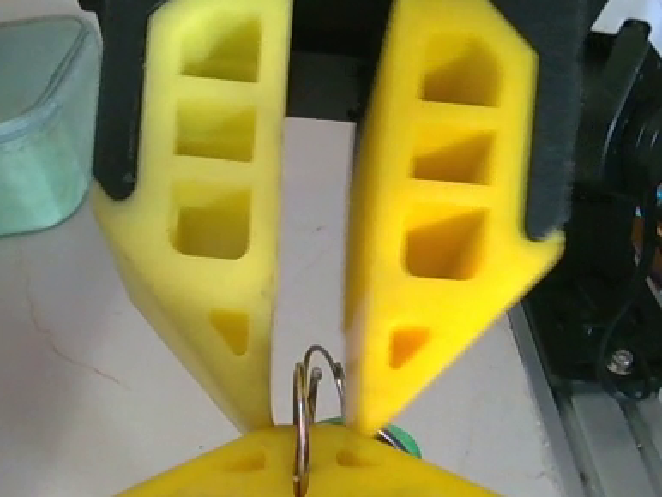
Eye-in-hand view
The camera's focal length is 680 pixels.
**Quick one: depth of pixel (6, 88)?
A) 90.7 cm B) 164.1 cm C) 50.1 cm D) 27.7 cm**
C

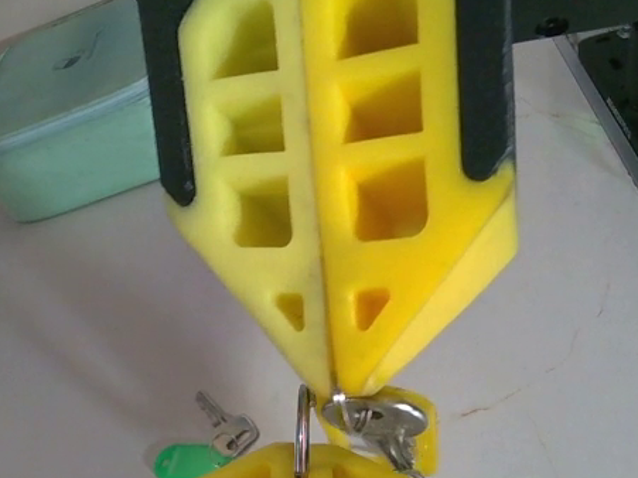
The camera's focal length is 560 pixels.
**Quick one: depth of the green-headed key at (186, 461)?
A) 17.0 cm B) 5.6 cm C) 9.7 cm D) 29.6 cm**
D

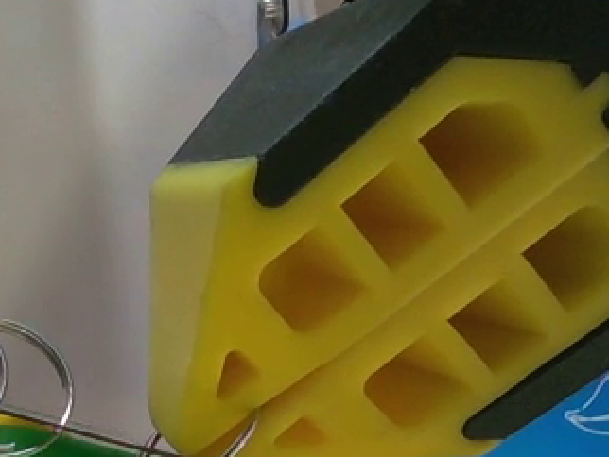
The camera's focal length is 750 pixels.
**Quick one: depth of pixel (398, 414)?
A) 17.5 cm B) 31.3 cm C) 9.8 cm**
C

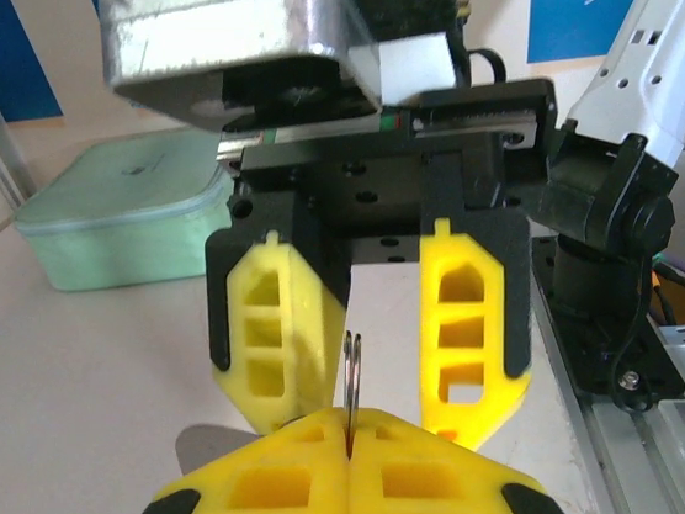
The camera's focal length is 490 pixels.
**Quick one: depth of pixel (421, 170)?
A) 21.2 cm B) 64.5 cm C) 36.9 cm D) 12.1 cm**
D

